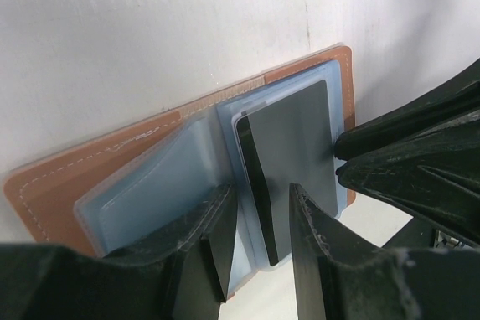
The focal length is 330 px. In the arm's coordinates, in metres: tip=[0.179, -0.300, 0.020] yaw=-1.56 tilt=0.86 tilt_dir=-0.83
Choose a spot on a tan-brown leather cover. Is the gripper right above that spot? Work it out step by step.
Tan-brown leather cover: at (59, 189)
Going straight down, the gripper lands at: (254, 182)
Error right in the picture: about -0.075 m
Error up in the picture: about 0.019 m (measured parallel to the ground, though from here the point appears below the landing spot)
Picture right, in the arm's axes = (cos(yaw), sin(yaw)) = (cos(-1.56), sin(-1.56)) = (0.011, -1.000)
Picture up, in the arm's axes = (-sin(yaw), cos(yaw)) = (1.000, 0.011)
Move = error right * picture right + error up * picture up = -0.075 * (0.011, -1.000) + 0.019 * (1.000, 0.011) = (0.018, 0.075) m
New position = tip + move = (0.179, -0.300) + (0.018, 0.075) = (0.197, -0.225) m
Distance to move = sqrt(0.018^2 + 0.075^2) = 0.077 m
Lined up (within 0.02 m)? 0.077 >= 0.02, so no
